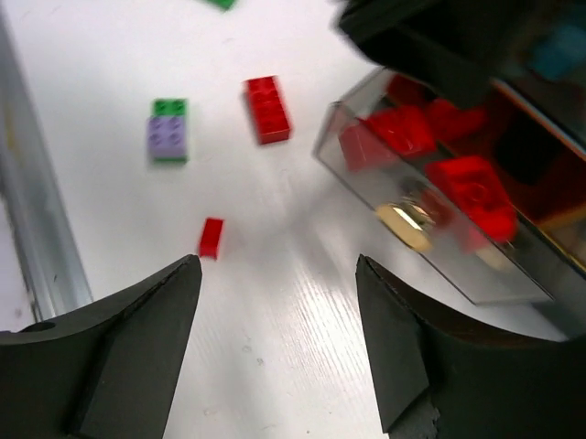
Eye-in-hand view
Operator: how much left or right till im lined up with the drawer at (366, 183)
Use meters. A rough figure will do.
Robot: 0.06 m right.
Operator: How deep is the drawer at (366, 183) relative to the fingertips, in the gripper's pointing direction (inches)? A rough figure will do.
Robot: 4 in.
